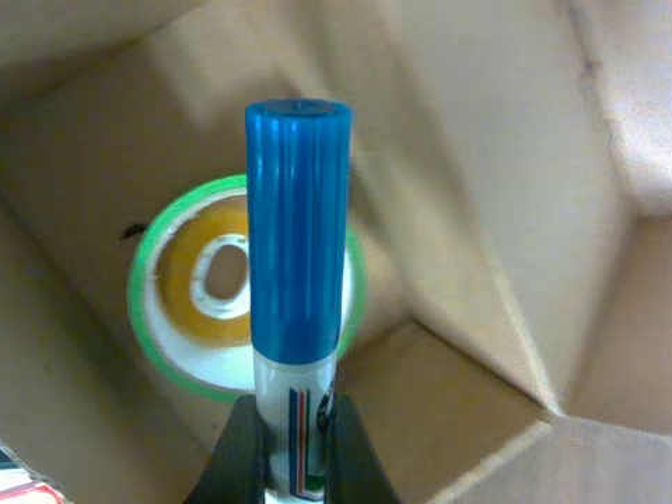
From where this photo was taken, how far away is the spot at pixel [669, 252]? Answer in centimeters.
21.4
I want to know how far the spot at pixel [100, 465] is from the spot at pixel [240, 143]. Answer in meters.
0.139
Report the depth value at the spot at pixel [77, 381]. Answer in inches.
6.2
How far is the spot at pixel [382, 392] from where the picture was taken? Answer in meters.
0.214
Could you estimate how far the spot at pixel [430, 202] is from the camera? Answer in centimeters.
16.5
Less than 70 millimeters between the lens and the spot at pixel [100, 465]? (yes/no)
No.
